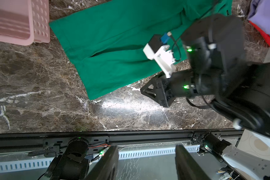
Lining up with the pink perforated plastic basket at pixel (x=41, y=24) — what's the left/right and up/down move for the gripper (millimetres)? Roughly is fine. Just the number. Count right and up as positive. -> (-234, 111)
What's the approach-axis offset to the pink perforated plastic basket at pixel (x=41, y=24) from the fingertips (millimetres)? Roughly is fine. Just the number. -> 207
